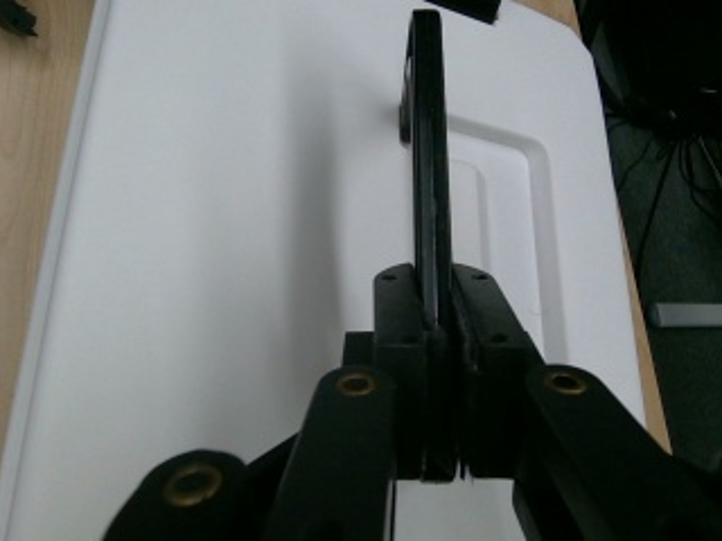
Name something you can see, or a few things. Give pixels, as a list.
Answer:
- handle (427, 145)
- lid (249, 226)

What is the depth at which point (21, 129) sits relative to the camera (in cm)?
29.1

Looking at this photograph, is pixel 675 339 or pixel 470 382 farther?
pixel 675 339

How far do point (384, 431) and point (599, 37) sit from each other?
1.918 m

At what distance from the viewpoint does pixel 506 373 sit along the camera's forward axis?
76mm

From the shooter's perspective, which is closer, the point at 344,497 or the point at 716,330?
the point at 344,497

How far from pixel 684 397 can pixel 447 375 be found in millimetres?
1535

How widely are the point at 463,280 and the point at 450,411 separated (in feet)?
0.096

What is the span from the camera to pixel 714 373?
4.473 feet

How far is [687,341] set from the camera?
4.438 ft

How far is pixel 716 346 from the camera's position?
139.5 centimetres

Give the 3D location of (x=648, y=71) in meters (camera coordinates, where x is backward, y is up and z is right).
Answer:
(-1.459, 0.617, 0.889)

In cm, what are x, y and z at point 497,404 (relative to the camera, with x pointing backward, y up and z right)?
(-7.7, -2.1, 2.2)

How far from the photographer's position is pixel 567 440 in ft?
0.193

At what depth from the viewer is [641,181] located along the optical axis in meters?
1.442

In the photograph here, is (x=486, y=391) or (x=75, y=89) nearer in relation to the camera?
(x=486, y=391)

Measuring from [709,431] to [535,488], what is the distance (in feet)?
5.284

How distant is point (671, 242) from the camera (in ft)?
4.673
